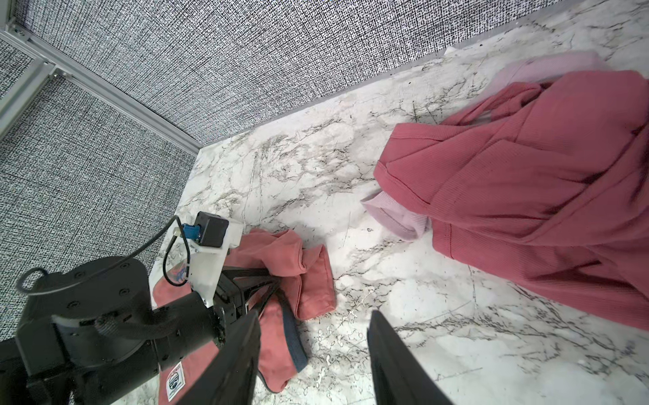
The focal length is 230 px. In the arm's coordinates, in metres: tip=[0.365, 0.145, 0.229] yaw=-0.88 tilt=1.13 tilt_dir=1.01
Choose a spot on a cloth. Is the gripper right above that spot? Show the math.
Cloth: pixel (275, 252)
Going straight down, the gripper lands at: (421, 337)
Offset right in the image ≈ -0.160 m
Offset up in the image ≈ 0.100 m
Image right, in the arm's axes = (cos(yaw), sin(yaw)) = (cos(-0.88), sin(-0.88)) = (0.637, -0.771)
Image up, in the arm's axes = (-sin(yaw), cos(yaw)) = (0.771, 0.637)
Move = offset right * image right + offset up * image up = -0.160 * (0.637, -0.771) + 0.100 * (0.771, 0.637) = (-0.025, 0.187) m
Goal = tip + move = (0.365, 0.145) + (-0.025, 0.187) = (0.340, 0.332) m
Distance to move = sqrt((-0.025)^2 + 0.187^2) = 0.189 m
Lined up (within 0.02 m)? 0.189 >= 0.02, so no
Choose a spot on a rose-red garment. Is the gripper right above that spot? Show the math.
Rose-red garment: pixel (528, 187)
Going straight down, the gripper lands at: (421, 337)
Offset right in the image ≈ 0.120 m
Offset up in the image ≈ 0.092 m
Image right, in the arm's axes = (cos(yaw), sin(yaw)) = (cos(-0.88), sin(-0.88)) = (0.637, -0.771)
Image up, in the arm's axes = (-sin(yaw), cos(yaw)) = (0.771, 0.637)
Move = offset right * image right + offset up * image up = 0.120 * (0.637, -0.771) + 0.092 * (0.771, 0.637) = (0.147, -0.034) m
Goal = tip + move = (0.365, 0.145) + (0.147, -0.034) = (0.512, 0.111) m
Distance to move = sqrt(0.147^2 + (-0.034)^2) = 0.151 m
Lined up (within 0.02 m)? 0.151 >= 0.02, so no
